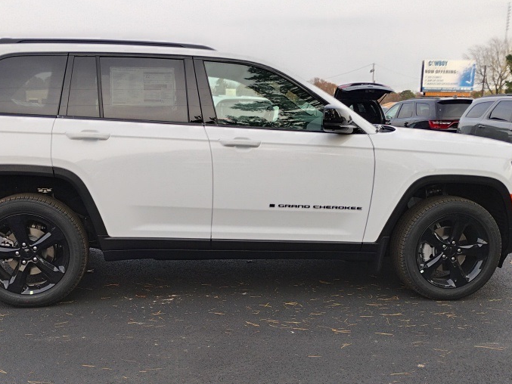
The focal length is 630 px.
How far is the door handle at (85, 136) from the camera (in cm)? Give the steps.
Endpoints: (66, 135), (109, 135)
Real size ~ 28.0 cm
Size in the image = 109 - 66 = 43 px
Distance = focal length * real size / size in the image = 630 * 28.0 / 43 = 410.2 cm
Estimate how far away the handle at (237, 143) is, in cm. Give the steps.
Endpoints: (219, 141), (260, 144)
Real size ~ 27.5 cm
Size in the image = sqrt((260 - 219)**2 + (144 - 141)**2) = 41 px
Distance = focal length * real size / size in the image = 630 * 27.5 / 41 = 422.6 cm
